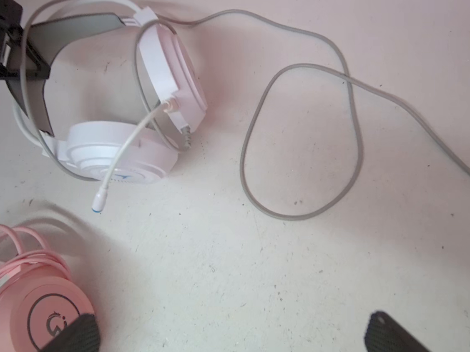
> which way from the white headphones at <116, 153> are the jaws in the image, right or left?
Right
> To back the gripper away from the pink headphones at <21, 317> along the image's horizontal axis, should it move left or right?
Right
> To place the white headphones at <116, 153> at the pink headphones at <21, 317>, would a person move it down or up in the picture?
Down
